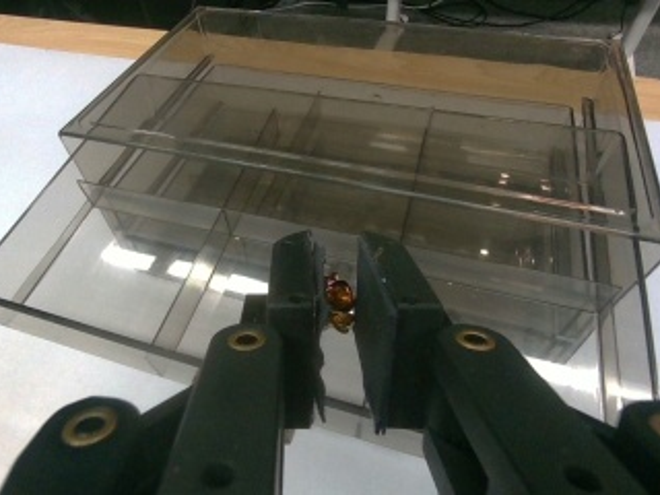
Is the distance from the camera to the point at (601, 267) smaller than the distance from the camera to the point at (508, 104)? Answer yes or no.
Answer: Yes
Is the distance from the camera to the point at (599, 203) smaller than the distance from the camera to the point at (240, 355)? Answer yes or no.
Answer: No
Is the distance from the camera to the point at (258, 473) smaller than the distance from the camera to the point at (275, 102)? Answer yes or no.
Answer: Yes
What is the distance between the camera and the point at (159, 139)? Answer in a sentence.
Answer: Relative to the camera, the point at (159, 139) sits at a depth of 182 mm.
